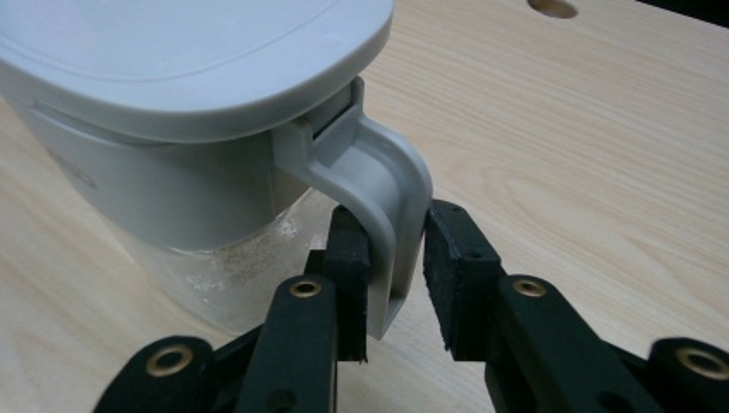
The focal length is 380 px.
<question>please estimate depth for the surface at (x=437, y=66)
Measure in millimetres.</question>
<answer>280</answer>
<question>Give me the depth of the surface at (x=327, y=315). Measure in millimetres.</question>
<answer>64</answer>
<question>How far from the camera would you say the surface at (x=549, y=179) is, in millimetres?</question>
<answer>217</answer>
